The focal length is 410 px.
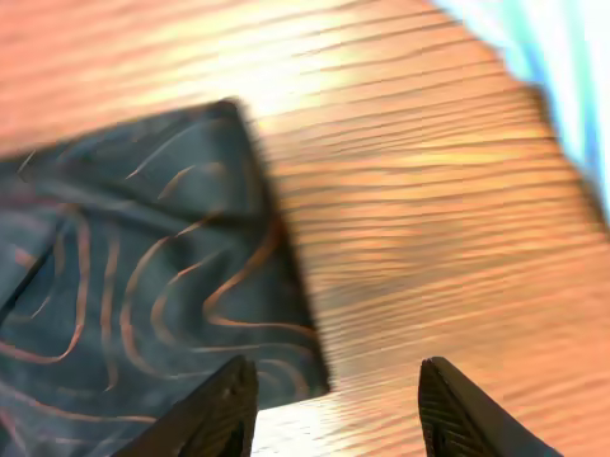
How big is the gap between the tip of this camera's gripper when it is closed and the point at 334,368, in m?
0.159

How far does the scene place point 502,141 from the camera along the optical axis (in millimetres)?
222

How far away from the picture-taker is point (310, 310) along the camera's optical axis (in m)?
0.232

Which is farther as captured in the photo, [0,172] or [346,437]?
[346,437]

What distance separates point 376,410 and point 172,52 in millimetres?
232

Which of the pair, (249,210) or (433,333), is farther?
(433,333)

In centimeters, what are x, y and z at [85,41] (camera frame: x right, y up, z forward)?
(-10.4, 8.9, 20.3)

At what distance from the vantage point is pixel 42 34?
202mm

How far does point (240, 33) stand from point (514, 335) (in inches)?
9.21

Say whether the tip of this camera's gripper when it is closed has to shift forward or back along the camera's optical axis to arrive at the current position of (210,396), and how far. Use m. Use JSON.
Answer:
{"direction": "back", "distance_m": 0.022}

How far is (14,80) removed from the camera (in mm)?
205

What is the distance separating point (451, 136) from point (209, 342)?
17.0 cm

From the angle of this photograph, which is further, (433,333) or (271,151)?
(433,333)

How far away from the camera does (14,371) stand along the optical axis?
0.701 ft

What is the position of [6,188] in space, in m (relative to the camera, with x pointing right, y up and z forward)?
(-0.140, 0.019, 0.205)

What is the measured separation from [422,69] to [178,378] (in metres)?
0.208

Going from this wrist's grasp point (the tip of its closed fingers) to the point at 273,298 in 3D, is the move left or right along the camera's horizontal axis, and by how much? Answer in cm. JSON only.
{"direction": "left", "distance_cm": 2.3}

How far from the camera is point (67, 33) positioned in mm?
202

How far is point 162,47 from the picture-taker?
20.5 centimetres

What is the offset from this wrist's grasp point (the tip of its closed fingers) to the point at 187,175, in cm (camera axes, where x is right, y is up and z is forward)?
(-6.2, 5.9, 10.5)

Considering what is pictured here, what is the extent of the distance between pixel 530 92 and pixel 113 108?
21.9 cm

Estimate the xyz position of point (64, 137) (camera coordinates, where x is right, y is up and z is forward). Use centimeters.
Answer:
(-11.8, 4.5, 21.2)

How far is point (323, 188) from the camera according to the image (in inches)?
8.78

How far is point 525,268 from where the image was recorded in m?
0.239

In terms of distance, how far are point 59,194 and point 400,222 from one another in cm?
17.3
